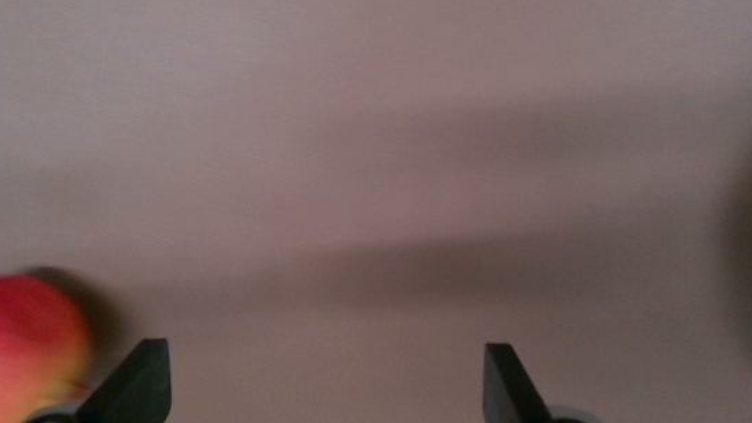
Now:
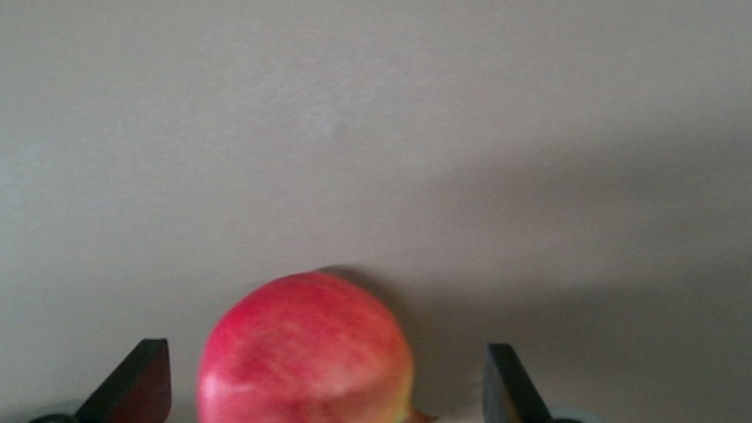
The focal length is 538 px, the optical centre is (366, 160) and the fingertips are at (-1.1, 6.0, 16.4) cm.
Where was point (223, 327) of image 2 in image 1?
out of view
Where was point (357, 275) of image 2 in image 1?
[62, 274]
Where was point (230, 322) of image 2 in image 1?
out of view
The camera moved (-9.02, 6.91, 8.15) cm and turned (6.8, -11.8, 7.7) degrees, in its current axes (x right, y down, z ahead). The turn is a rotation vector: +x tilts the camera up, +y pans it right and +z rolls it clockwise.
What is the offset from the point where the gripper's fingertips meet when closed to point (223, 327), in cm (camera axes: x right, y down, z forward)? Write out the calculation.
Match in image 1: out of view, so can't triangulate
Depth by eye ≈ 18.6 cm
Right of the camera = (x - centre x) × depth / focal length = (223 - 366) × 18.6 / 538 = -4.9 cm
Down from the camera = (y - centre y) × depth / focal length = (327 - 160) × 18.6 / 538 = 5.8 cm
Offset = (right, down, depth) - fingertips = (-4.9, 5.8, 18.6) - (-1.1, 6.0, 16.4) = (-3.8, -0.2, 2.2) cm
Between the fingers? no
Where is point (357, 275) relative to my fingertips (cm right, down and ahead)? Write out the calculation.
Match in image 1: (62, 274)
Lens distortion: small
Corrected for the turn = (62, 274) rotated by (-6.8, 11.8, -7.7) degrees = (207, 361)
Disparity in x = 207 - 357 = -150 px
Pixels from centre = 207 - 366 = -159 px
Depth = (focal length × move right - pixels from centre × move ahead) / disparity = (538 × (-9.02) - (-159) × 8.15) / (-150) = (-4852.76 - (-1295.85)) / (-150) = -3556.91 / (-150) = 23.7 cm
Right of the camera = (x - centre x) × depth / focal length = (357 - 366) × 23.7 / 538 = -0.4 cm
Down from the camera = (y - centre y) × depth / focal length = (275 - 160) × 23.7 / 538 = 5.1 cm
Offset = (right, down, depth) - fingertips = (-0.4, 5.1, 23.7) - (-1.1, 6.0, 16.4) = (0.7, -0.9, 7.3) cm
Between the fingers? no
